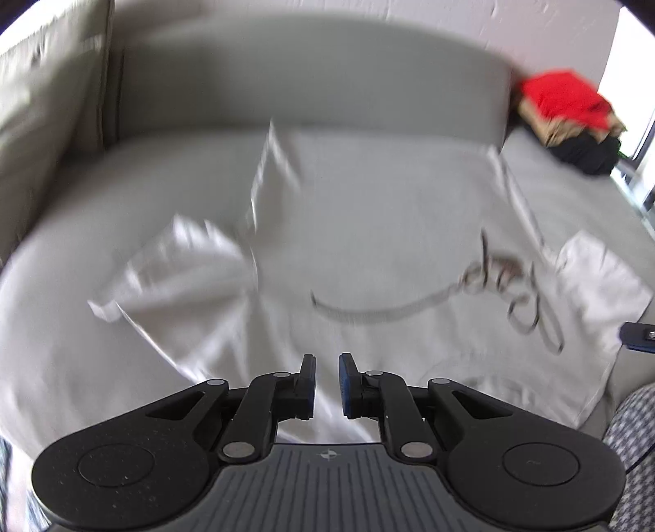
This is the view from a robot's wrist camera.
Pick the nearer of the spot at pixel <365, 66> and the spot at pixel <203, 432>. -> Closer: the spot at pixel <203, 432>
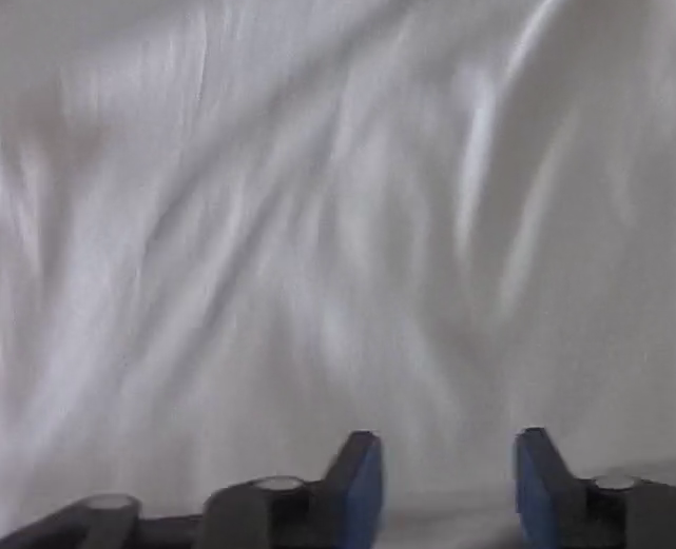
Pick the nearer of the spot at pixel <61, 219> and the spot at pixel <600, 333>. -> Closer: the spot at pixel <600, 333>
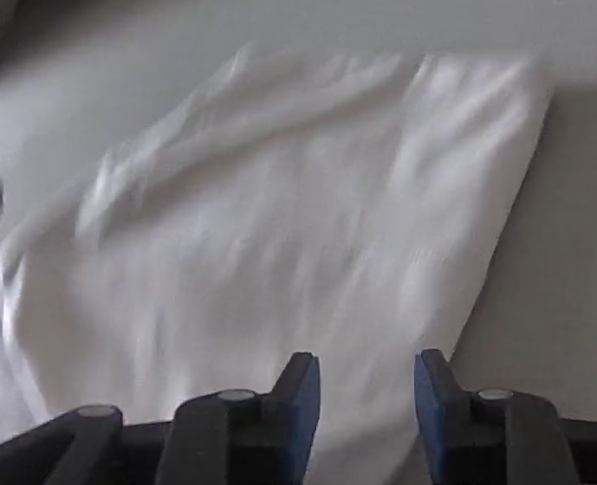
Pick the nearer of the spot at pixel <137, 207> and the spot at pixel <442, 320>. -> Closer: the spot at pixel <442, 320>
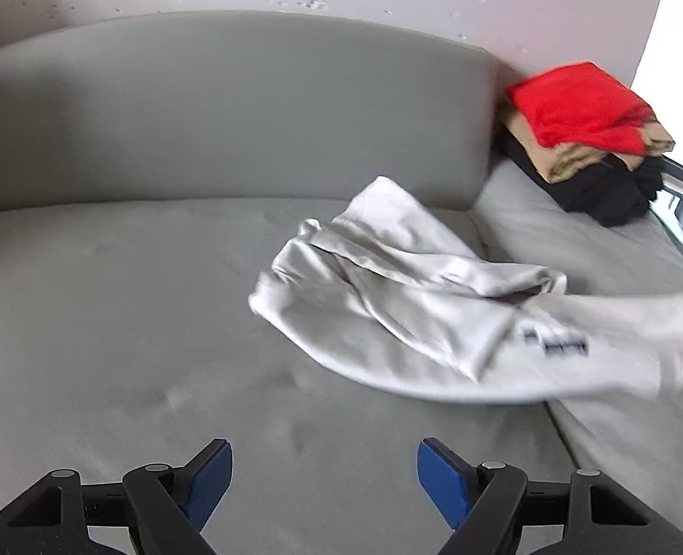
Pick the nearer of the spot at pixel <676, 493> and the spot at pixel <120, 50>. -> Closer: the spot at pixel <676, 493>
